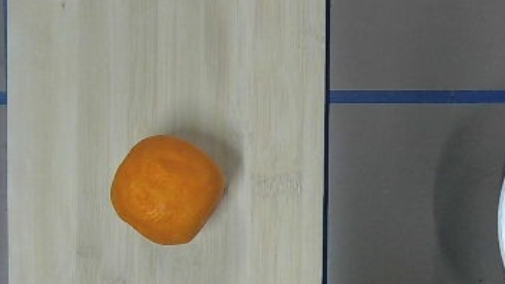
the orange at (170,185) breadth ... 7 centimetres
